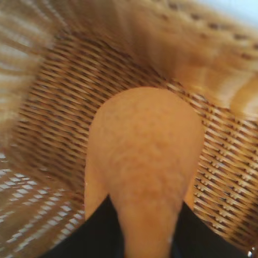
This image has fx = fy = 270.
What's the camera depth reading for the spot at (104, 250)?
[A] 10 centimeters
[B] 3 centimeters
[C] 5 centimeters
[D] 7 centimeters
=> D
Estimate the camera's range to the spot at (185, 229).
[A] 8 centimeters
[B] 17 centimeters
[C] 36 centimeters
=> A
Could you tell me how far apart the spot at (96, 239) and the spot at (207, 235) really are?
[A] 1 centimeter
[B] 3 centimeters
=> B
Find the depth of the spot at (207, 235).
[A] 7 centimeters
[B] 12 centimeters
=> A
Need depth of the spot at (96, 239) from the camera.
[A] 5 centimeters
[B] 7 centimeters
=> B
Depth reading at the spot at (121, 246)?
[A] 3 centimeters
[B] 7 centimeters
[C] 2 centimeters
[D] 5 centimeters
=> B
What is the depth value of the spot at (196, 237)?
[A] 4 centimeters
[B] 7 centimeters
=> B
